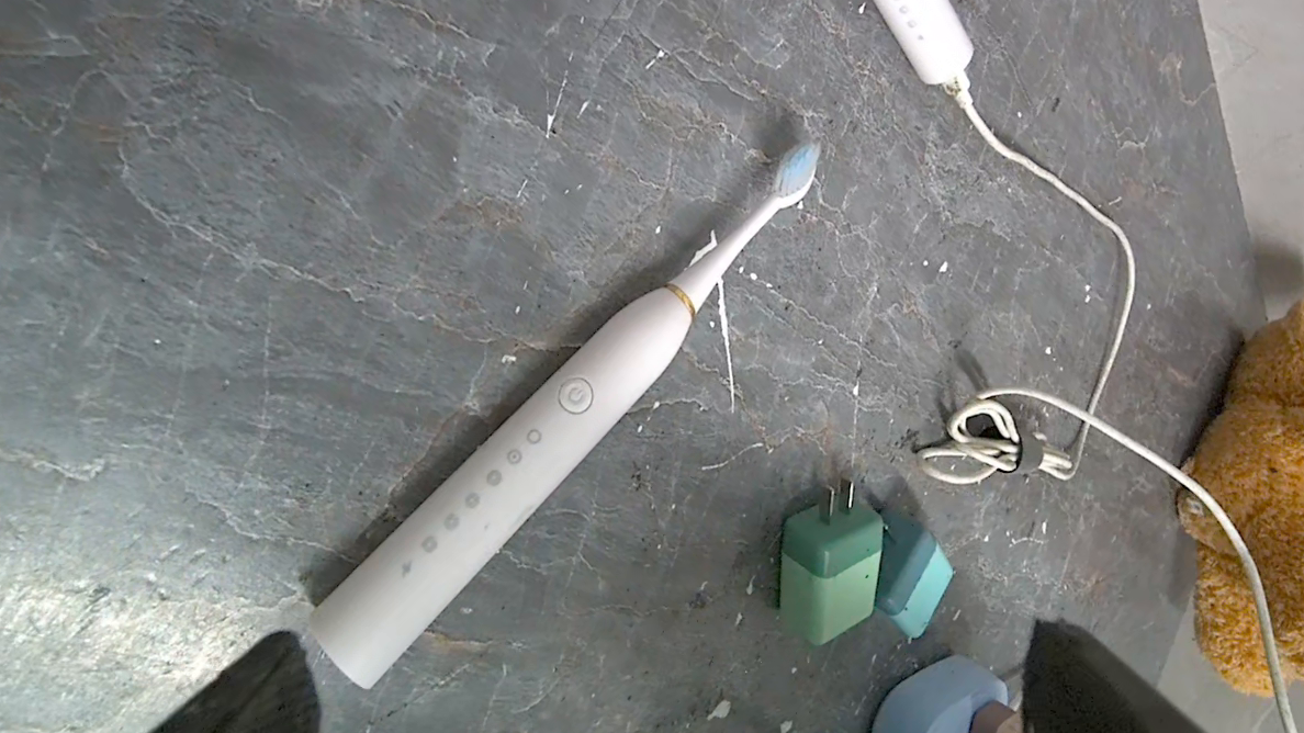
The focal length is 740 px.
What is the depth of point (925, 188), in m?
0.35
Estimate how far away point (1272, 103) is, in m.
0.57
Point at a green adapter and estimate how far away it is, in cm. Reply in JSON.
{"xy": [834, 537], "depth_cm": 30.8}
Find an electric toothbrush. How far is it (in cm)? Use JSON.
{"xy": [431, 555], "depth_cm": 19.9}
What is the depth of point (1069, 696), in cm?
8.3
